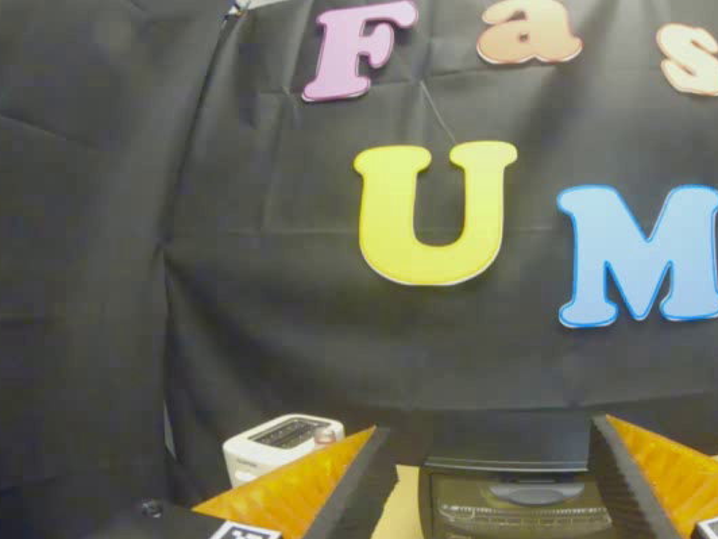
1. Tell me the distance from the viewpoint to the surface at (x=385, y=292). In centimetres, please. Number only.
90.3
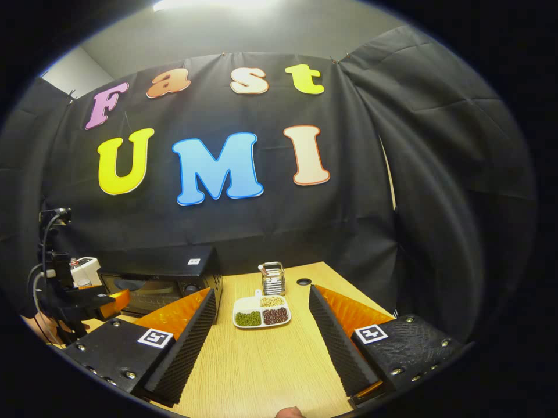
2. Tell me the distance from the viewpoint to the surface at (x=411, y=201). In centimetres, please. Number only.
66.4
